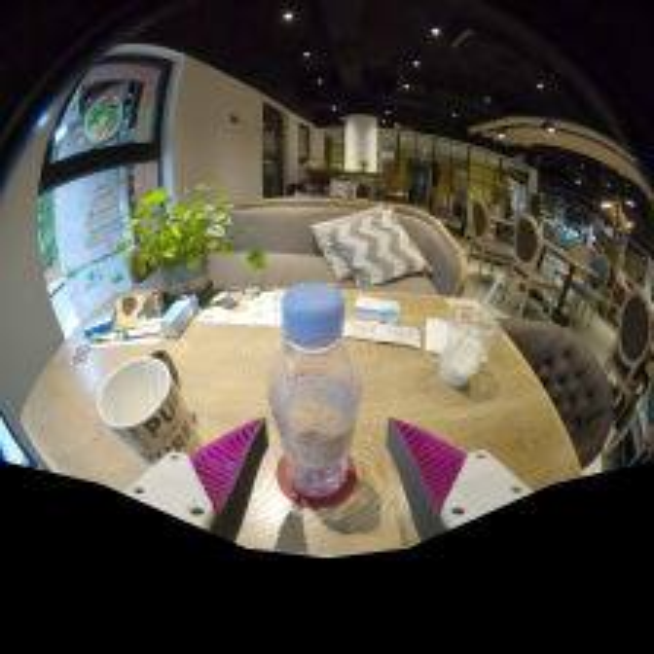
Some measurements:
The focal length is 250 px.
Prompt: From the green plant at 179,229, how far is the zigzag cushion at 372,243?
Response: Roughly 36.6 inches in a straight line.

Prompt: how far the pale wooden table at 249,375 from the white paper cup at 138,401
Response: The distance is about 7.6 inches.

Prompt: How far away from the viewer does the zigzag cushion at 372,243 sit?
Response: Looks like 46.8 inches.

